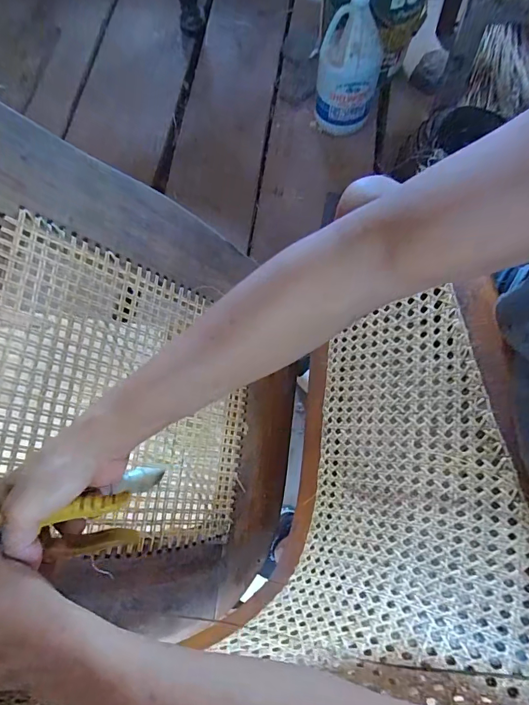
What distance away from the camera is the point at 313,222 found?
1162 mm

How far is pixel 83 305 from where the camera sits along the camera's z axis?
432mm

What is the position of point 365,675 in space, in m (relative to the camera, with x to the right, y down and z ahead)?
(0.089, 0.287, 0.333)

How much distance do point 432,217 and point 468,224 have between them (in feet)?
0.07

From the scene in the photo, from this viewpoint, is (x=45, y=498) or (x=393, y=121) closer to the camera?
(x=45, y=498)

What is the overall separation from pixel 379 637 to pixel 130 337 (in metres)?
0.41

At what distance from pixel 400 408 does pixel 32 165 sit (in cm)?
48.7

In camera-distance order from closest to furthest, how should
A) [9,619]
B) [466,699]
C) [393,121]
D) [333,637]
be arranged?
[9,619]
[466,699]
[333,637]
[393,121]

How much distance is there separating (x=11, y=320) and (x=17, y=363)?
4.1cm

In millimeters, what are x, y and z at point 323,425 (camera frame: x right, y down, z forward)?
(83, 107, 566)

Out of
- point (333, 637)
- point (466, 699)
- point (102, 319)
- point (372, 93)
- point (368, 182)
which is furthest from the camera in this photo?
point (372, 93)

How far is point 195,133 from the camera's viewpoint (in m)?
1.29

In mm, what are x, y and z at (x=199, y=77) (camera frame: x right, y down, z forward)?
(-193, -792, 1245)

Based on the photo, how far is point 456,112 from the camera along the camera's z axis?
99.0 cm

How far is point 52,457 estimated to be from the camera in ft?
0.90

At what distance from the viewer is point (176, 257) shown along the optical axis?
0.54 m

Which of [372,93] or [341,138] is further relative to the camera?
[341,138]

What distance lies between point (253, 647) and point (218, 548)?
0.476 ft

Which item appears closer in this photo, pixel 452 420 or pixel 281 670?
pixel 281 670

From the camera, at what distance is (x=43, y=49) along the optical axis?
4.702 feet

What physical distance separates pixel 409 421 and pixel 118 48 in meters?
1.40

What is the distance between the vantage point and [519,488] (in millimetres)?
403

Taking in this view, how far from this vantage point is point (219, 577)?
0.51 meters
